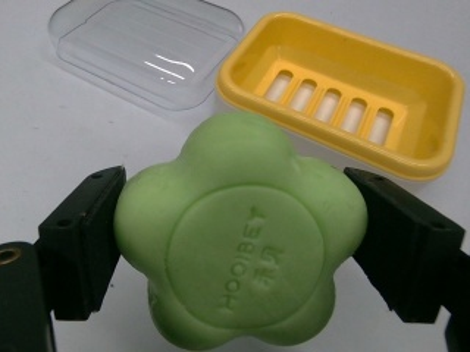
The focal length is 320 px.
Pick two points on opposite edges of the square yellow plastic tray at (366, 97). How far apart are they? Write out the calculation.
Actual size ≈ 12.9 cm
Opposite edges: (239, 43), (456, 134)
Size in the image = √((456 - 239)² + (134 - 43)²) = 235 px
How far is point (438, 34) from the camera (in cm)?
26.9
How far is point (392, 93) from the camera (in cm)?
20.9
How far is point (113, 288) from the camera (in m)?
0.153
